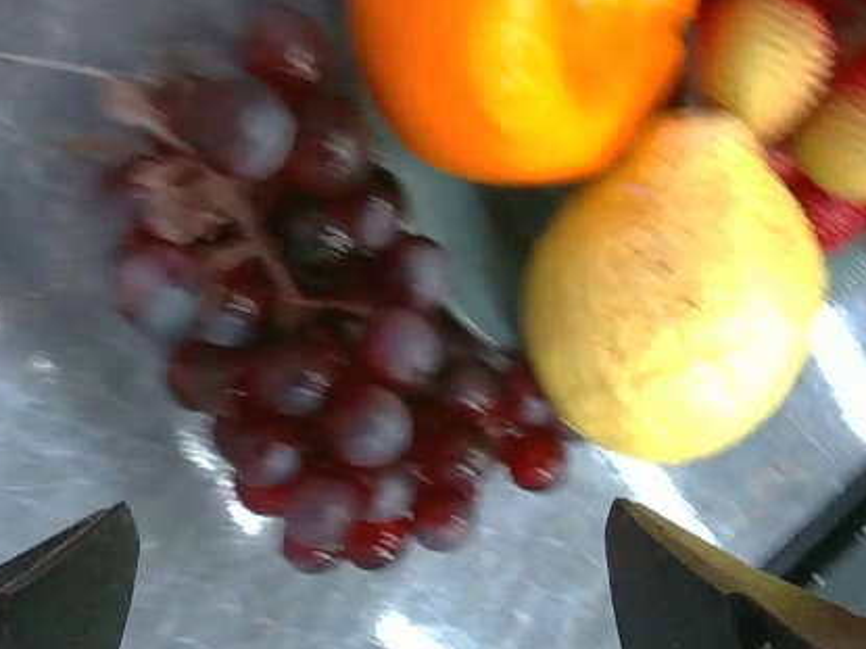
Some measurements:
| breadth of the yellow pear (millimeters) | 75 |
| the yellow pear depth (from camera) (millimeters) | 192 |
